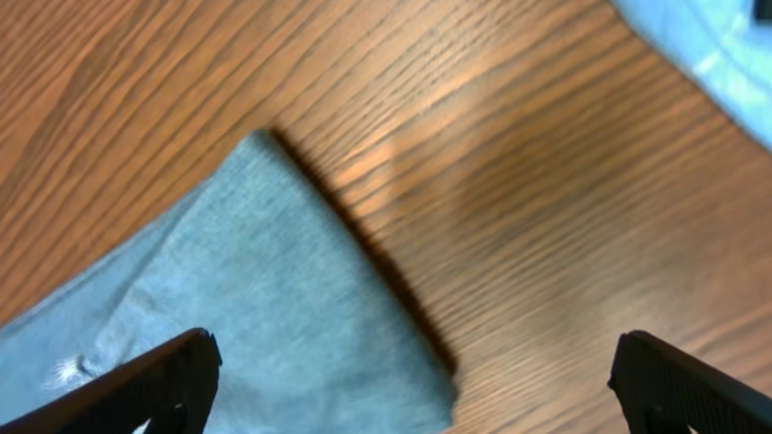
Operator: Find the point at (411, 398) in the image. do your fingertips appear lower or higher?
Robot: Higher.
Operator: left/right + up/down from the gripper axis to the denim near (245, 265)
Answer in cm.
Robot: Left by 8.7 centimetres, then down by 5.0 centimetres.
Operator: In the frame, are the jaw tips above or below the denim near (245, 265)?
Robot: Below.
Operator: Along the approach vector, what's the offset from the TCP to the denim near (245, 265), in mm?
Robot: Roughly 109 millimetres.
